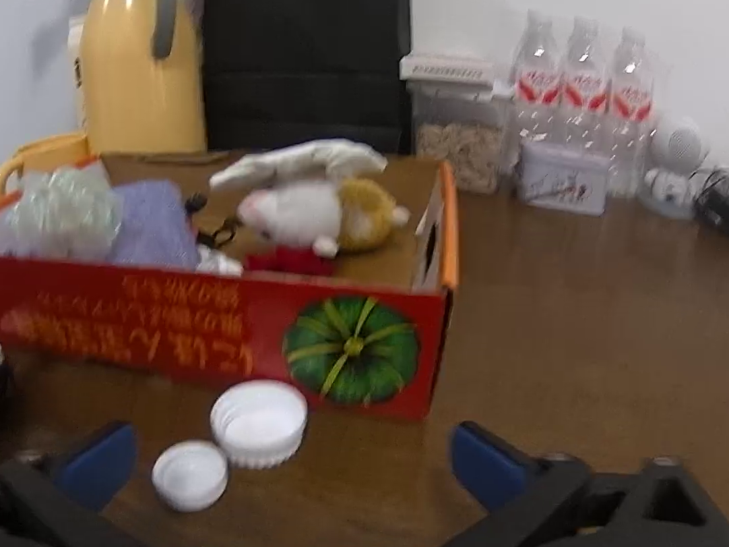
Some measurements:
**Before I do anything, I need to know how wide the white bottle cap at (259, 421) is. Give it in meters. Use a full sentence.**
The breadth of the white bottle cap at (259, 421) is about 0.040m.

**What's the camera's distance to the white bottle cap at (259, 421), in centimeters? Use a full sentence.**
Seen from the camera, the white bottle cap at (259, 421) lies at a depth of 20.9cm.

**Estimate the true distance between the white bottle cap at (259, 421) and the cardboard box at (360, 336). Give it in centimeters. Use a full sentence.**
Between the white bottle cap at (259, 421) and the cardboard box at (360, 336), the distance is 5.6cm.

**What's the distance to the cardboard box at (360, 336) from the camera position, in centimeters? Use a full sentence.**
The distance between the lens and the cardboard box at (360, 336) is 20.7cm.

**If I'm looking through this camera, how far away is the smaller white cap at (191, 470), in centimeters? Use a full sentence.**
The smaller white cap at (191, 470) lies at roughly 19.2cm from the camera.

